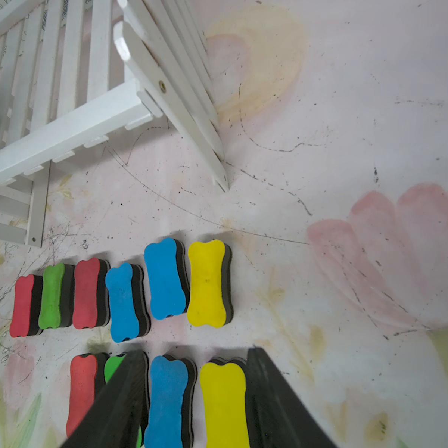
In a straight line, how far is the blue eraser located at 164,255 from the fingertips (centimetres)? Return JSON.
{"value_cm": 16}
